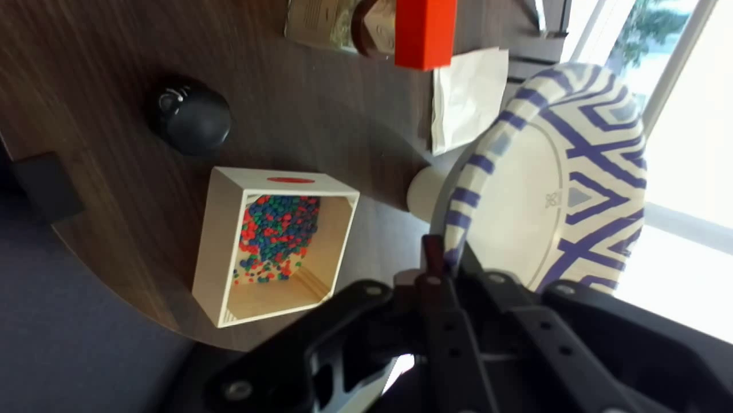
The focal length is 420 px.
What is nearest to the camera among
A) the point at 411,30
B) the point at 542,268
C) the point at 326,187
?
the point at 542,268

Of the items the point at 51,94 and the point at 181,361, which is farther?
the point at 181,361

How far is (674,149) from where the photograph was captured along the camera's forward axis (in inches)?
37.16

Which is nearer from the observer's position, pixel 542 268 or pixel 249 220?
pixel 542 268

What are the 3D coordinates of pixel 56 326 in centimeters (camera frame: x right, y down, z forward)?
(-66.5, 25.3, 89.4)

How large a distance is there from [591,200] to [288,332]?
177 millimetres

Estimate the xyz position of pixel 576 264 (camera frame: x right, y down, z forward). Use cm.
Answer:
(10.9, 3.0, 22.0)

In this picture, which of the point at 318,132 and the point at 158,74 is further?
the point at 318,132

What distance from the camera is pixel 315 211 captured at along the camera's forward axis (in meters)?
0.464

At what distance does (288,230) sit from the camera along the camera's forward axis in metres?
0.452

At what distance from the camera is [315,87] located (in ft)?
1.390

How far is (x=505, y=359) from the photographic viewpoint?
9.8 centimetres

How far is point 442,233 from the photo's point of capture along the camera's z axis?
15.6 centimetres

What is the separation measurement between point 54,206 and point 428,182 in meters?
0.400

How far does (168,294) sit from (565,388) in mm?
395

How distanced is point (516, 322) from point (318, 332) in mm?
48

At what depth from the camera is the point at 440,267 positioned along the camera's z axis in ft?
0.460

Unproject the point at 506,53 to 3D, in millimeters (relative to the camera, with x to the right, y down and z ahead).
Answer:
(199, -224, 611)

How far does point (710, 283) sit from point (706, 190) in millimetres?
211

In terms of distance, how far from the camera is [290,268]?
18.84 inches

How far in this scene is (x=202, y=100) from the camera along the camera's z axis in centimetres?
30.1

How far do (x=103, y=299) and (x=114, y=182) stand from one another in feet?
2.502

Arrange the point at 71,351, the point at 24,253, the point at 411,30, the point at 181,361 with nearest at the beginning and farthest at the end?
the point at 411,30 < the point at 24,253 < the point at 71,351 < the point at 181,361
